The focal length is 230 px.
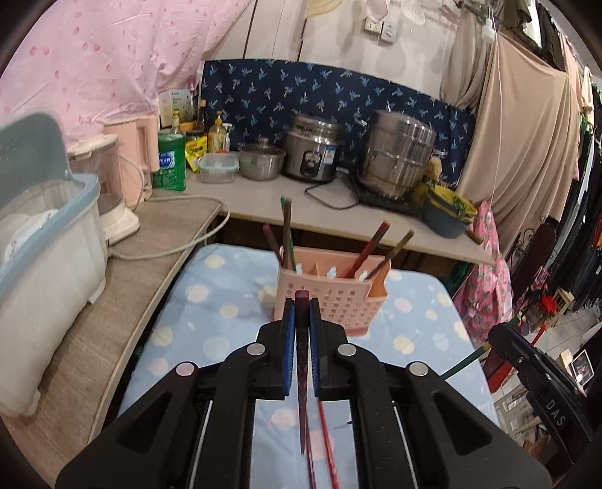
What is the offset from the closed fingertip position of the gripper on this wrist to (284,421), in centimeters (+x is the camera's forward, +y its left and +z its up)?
(12.8, 2.5, -21.8)

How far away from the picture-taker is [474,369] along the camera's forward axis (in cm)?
34.5

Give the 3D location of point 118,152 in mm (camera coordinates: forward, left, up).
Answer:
(374, 419, 210)

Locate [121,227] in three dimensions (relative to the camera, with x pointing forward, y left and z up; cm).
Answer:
(39.5, 39.7, 3.6)

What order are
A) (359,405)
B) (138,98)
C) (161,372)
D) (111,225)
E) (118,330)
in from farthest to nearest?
(138,98) > (111,225) > (161,372) > (118,330) > (359,405)

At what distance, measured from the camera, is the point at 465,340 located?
411 mm

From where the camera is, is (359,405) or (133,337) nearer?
(359,405)

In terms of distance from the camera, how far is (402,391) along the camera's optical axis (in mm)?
56

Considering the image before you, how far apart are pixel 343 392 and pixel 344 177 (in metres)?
1.103

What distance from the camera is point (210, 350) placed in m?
0.330

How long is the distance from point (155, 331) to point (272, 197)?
54.3 centimetres

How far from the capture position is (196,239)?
443 millimetres

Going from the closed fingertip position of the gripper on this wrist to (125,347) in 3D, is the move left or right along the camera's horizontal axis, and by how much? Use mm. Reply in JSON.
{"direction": "left", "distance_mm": 250}

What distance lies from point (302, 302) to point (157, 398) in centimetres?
8.7

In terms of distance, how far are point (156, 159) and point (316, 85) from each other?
2.606 ft

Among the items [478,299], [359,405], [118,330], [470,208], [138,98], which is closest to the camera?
[359,405]

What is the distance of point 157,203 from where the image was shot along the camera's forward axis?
54.7 centimetres

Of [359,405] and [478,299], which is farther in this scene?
[478,299]

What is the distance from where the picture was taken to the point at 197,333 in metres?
0.350

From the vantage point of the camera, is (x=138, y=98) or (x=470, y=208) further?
(x=470, y=208)

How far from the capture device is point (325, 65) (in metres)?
0.827

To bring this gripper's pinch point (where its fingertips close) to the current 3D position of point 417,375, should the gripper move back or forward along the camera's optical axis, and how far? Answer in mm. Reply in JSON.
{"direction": "back", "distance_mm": 76}

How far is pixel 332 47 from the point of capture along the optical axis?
0.848 m

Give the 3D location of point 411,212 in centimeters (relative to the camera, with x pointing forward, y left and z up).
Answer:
(84.3, -43.6, 12.6)

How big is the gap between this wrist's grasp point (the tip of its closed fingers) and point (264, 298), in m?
0.335

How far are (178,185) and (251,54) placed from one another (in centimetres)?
83.3

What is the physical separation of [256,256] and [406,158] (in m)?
0.608
